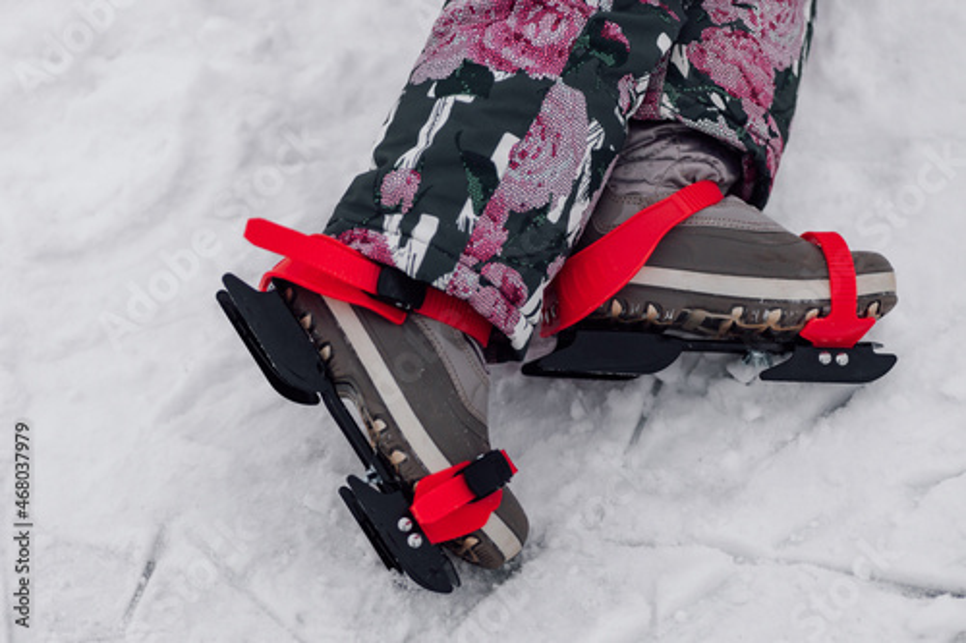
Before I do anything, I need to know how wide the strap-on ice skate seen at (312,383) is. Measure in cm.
9.9 centimeters
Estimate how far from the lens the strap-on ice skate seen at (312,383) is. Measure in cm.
72.9 centimeters
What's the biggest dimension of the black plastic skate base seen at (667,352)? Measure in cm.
21.8 centimeters
